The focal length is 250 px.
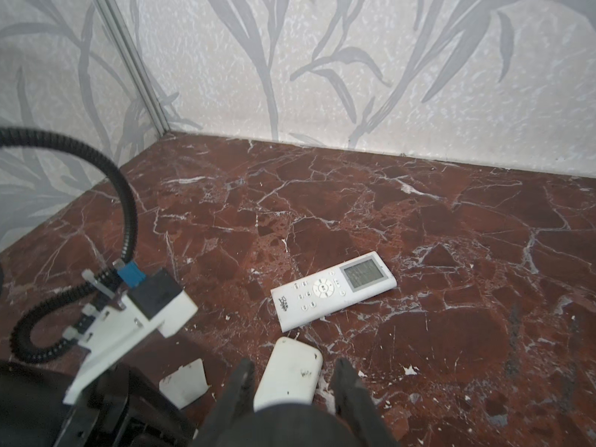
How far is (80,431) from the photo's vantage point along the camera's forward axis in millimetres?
137

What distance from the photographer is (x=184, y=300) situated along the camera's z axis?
0.20 metres

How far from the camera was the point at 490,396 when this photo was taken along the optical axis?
247mm

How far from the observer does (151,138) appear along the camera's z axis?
777 mm

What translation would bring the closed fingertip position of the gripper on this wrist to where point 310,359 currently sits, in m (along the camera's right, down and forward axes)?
(0.017, 0.083, 0.171)

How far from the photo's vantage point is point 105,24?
609mm

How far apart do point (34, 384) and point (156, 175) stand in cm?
50.5

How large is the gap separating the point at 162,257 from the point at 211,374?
0.21m

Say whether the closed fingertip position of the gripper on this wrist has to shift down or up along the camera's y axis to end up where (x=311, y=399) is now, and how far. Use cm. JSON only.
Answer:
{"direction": "down", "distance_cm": 10.9}

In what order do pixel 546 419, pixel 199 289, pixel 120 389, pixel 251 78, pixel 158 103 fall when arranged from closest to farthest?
pixel 120 389 < pixel 546 419 < pixel 199 289 < pixel 251 78 < pixel 158 103

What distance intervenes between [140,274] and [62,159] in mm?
608

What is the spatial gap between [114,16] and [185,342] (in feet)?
2.46

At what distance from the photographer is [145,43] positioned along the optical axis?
2.097ft

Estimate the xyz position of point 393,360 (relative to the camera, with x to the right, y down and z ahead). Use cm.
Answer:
(10.3, 13.9, 27.4)

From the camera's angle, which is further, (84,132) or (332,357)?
(84,132)

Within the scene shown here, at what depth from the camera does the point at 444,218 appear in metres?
0.41

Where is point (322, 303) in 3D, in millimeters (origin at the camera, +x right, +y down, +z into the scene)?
(29, 92, 308)

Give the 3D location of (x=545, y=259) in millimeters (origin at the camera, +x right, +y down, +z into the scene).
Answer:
(326, 45, 342)

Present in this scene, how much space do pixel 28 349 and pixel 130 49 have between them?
75.2 centimetres

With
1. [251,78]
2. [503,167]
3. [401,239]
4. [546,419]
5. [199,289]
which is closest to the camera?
[546,419]

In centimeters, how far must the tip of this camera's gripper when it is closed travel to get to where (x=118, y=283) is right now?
16.2

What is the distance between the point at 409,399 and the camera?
0.25 meters

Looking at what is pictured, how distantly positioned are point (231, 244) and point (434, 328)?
0.30 m

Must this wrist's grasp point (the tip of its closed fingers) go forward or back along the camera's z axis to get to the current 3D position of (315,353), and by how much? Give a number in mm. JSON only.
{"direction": "forward", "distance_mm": 175}

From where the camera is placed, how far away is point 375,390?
257 millimetres

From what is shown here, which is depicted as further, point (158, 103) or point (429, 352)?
point (158, 103)

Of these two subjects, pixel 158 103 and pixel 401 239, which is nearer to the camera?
pixel 401 239
